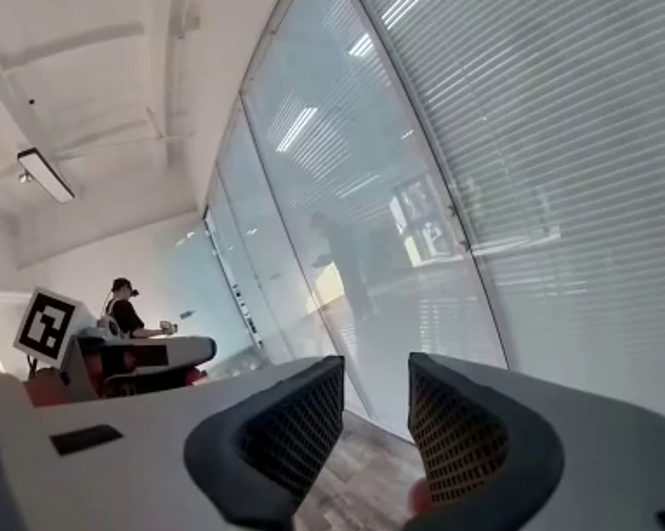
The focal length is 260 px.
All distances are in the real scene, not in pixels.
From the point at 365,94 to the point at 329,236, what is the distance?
2.278ft

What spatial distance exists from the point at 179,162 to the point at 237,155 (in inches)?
129.81

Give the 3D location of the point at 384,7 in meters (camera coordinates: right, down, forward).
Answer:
(0.133, -0.799, 0.574)

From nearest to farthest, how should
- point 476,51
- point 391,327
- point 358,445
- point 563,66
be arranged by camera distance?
1. point 563,66
2. point 476,51
3. point 391,327
4. point 358,445

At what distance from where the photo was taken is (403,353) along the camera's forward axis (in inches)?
45.60

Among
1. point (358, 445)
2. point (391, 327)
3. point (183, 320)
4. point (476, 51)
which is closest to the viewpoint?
point (476, 51)

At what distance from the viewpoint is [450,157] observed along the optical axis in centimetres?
64.5

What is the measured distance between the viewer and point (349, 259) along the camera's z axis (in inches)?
48.27

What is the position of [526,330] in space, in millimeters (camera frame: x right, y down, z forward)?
(558, 211, 642)

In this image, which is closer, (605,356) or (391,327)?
(605,356)

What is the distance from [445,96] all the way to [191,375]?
0.788 m

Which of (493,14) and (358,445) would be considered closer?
(493,14)

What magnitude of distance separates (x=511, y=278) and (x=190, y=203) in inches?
195.58

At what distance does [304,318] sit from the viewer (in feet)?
6.501

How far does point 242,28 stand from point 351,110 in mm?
1181

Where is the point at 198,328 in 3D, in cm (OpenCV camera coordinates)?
(-220.1, 106.8, 422.1)

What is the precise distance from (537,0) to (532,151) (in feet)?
1.185

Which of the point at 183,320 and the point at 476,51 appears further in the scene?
the point at 183,320

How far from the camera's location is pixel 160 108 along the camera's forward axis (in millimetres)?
2660

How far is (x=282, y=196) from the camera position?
1558 mm

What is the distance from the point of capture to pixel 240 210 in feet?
7.719

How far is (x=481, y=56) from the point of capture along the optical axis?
44.8 cm

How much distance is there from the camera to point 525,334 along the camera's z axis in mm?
649
